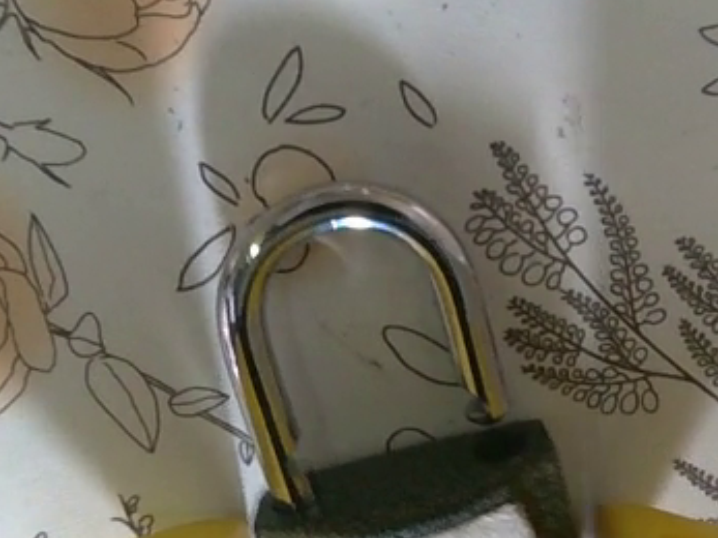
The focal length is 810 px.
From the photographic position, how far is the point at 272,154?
0.268 feet

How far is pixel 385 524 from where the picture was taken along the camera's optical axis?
81mm

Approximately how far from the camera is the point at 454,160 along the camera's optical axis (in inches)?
3.21

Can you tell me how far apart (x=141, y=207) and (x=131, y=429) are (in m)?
0.03

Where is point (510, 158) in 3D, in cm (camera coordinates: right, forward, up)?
(1.5, 8.1, 1.1)

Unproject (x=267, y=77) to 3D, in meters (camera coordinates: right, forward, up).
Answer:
(-0.009, 0.080, 0.019)

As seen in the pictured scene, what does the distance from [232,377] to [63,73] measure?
0.04m

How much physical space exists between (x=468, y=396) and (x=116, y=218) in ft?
0.14

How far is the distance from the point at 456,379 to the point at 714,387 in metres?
0.03

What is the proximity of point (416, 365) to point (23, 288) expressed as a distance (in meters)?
0.04

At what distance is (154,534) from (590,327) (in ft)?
0.17

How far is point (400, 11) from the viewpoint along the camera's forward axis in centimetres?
7.8

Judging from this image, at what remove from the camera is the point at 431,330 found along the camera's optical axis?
86mm

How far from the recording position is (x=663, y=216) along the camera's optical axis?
0.08 meters

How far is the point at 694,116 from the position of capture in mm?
80

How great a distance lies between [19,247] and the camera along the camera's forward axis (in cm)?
8.5

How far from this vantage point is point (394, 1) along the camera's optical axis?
7.7 cm

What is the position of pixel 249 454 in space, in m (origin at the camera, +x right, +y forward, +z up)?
(-0.012, 0.091, -0.020)
